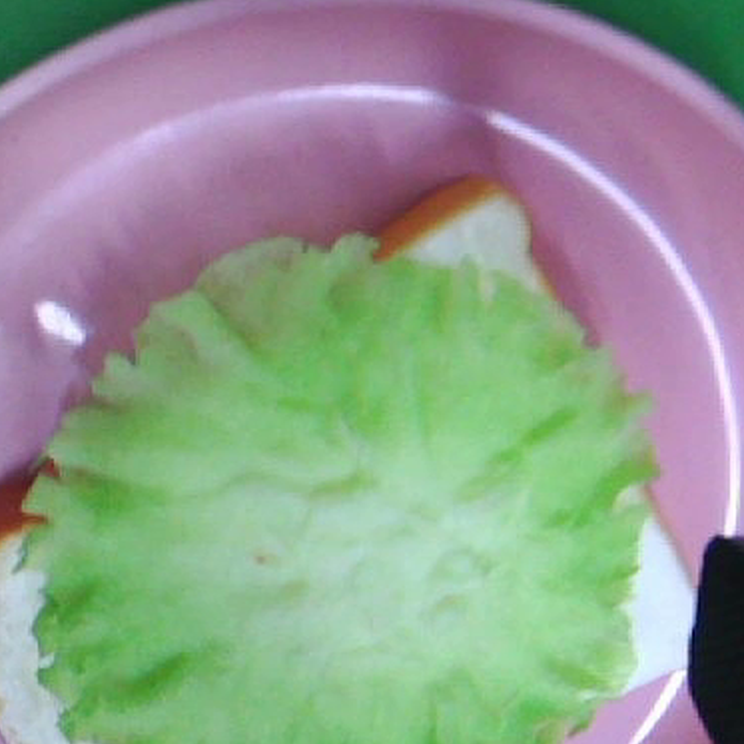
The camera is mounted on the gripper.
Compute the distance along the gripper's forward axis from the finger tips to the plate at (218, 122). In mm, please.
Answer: 74 millimeters.
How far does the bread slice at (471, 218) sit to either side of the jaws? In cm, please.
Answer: Right by 3.0 centimeters.
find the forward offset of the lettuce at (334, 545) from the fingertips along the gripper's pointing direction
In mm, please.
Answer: 56 millimeters.
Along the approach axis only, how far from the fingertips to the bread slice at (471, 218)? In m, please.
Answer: 0.068 meters.
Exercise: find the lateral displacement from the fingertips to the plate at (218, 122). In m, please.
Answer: Left by 0.014 meters.
